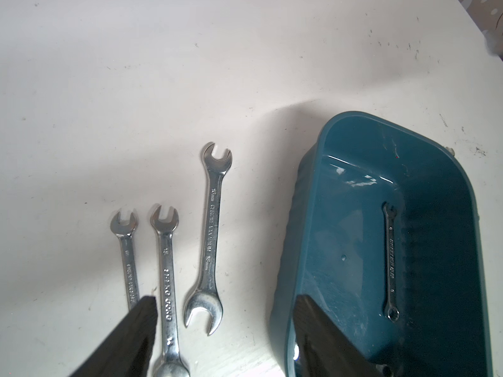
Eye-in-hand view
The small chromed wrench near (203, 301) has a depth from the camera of 19.8cm.
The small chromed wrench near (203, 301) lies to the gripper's left.
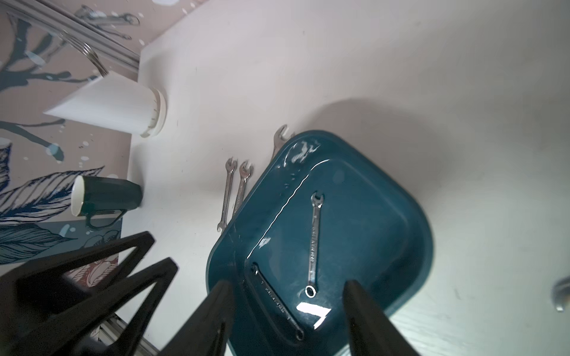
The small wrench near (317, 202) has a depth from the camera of 25.5cm.
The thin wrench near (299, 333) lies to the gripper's right.
